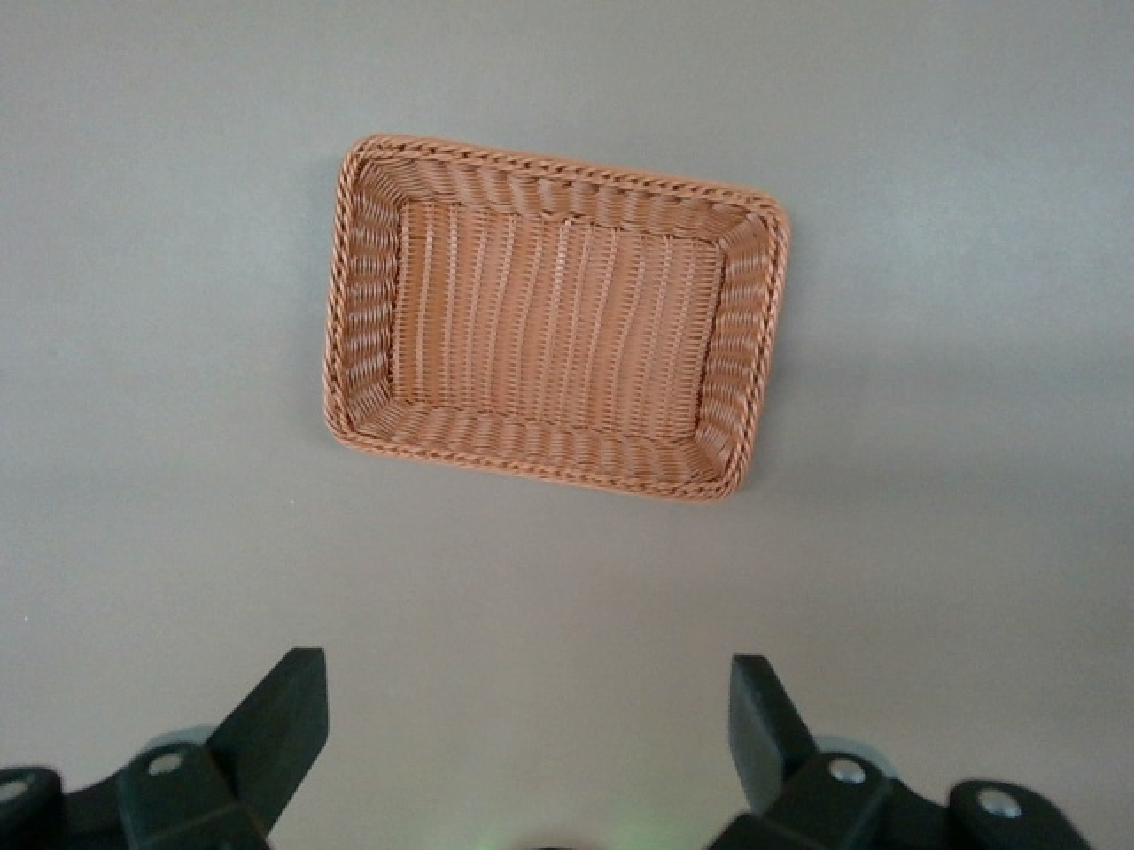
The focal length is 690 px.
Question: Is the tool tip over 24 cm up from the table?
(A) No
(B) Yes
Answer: B

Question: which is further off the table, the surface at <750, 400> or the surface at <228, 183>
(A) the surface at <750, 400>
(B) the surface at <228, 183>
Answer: A

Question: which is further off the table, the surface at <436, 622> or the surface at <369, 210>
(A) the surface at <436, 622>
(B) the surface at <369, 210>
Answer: B

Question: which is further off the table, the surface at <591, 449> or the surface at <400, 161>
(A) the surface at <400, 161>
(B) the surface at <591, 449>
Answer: A

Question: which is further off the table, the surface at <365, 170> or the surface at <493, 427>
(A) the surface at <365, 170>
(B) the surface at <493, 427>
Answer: A

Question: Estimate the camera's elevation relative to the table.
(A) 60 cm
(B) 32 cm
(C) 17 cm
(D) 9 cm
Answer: A

